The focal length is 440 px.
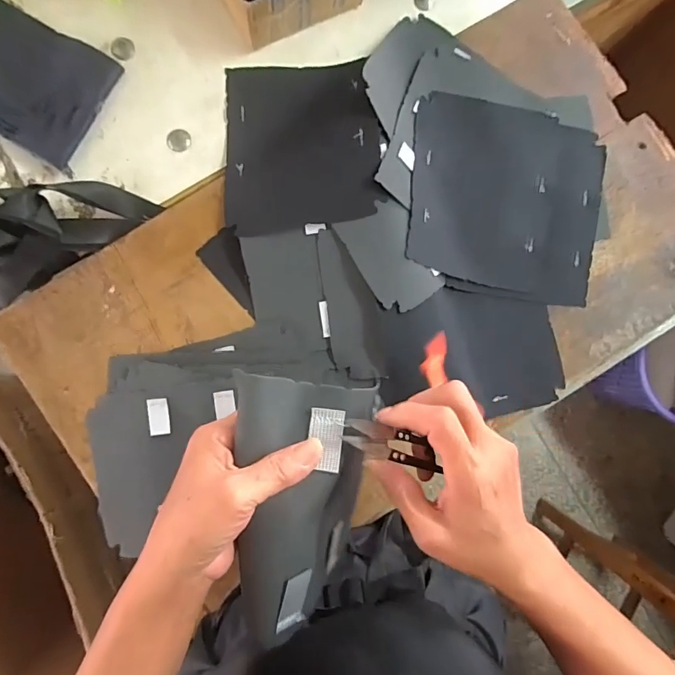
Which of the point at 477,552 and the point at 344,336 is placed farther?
the point at 344,336

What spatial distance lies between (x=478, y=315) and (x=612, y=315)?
0.155 m

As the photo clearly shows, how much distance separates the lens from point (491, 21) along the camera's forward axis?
0.541 m

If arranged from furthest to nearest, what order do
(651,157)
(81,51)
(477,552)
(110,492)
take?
(651,157), (81,51), (110,492), (477,552)

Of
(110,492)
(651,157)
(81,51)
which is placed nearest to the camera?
(110,492)

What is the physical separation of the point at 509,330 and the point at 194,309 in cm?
34.3

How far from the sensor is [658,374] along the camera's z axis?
112.2cm

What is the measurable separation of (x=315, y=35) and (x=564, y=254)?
0.368m

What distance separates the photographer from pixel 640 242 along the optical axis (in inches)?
20.33

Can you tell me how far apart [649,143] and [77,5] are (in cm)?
66.3

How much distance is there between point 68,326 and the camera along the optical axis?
460mm

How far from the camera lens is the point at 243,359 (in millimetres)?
461

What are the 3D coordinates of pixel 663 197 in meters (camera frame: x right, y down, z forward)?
(0.375, -0.158, 0.525)

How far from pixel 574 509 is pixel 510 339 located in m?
1.101

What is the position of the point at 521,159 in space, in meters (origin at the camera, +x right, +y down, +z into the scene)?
(0.204, -0.195, 0.507)

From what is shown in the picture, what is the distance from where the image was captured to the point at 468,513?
23.1 cm

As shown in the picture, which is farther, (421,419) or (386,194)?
(386,194)

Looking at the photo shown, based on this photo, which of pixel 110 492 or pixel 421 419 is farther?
pixel 110 492

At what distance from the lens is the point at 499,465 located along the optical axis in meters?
0.244

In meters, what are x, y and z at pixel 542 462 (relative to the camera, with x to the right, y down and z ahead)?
(0.603, 0.373, 1.291)

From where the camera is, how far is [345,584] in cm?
36.4

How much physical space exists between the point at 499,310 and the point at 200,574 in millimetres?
392

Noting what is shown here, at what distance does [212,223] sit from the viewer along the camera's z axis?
478 millimetres
